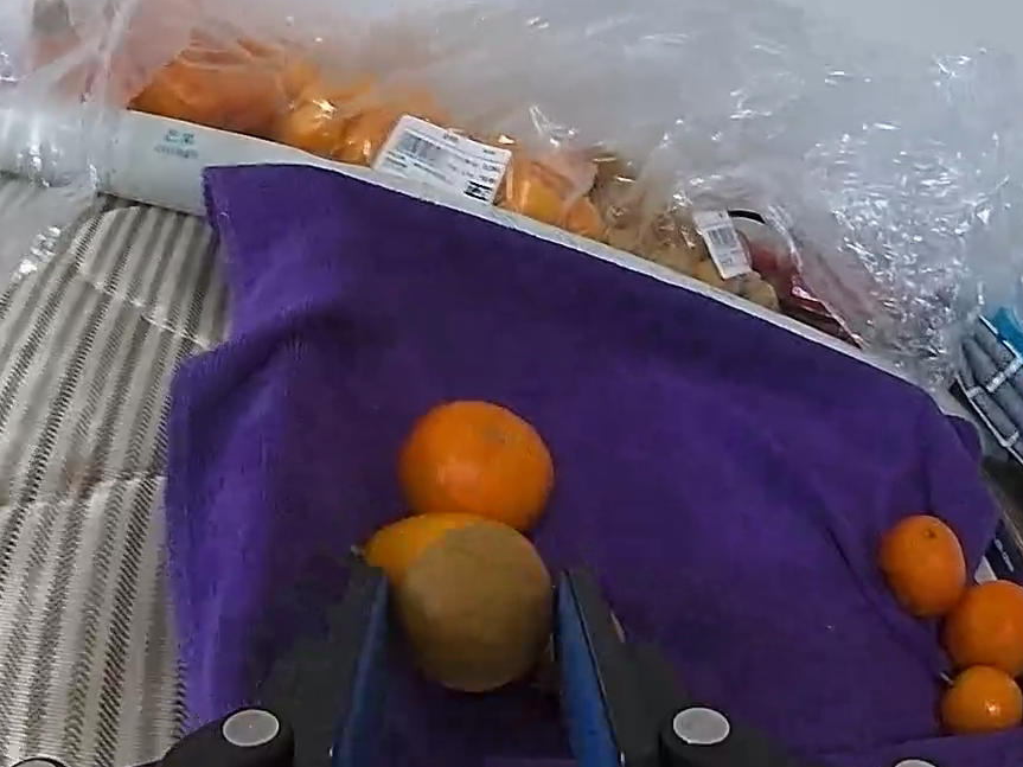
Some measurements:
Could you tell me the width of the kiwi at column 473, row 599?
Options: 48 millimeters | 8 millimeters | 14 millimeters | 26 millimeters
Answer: 26 millimeters
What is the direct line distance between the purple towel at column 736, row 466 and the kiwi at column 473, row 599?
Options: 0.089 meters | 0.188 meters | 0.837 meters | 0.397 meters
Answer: 0.188 meters
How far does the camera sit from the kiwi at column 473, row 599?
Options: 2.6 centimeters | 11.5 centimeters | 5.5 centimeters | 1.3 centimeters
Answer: 11.5 centimeters
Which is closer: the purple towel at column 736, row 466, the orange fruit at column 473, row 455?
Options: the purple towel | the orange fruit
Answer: the orange fruit
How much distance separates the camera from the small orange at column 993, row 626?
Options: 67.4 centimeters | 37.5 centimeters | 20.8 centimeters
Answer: 20.8 centimeters
